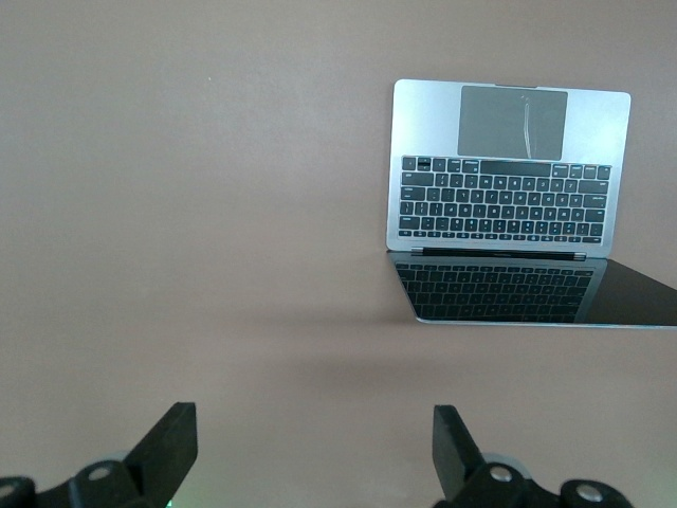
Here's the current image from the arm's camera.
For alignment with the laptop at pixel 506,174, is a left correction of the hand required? no
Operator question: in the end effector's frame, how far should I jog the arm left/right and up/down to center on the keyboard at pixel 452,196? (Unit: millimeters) right 150 mm, up 110 mm
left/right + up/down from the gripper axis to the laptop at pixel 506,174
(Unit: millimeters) right 218 mm, up 138 mm
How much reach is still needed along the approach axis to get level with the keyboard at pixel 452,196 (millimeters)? 366 mm
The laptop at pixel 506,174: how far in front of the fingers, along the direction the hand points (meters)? 0.367 m
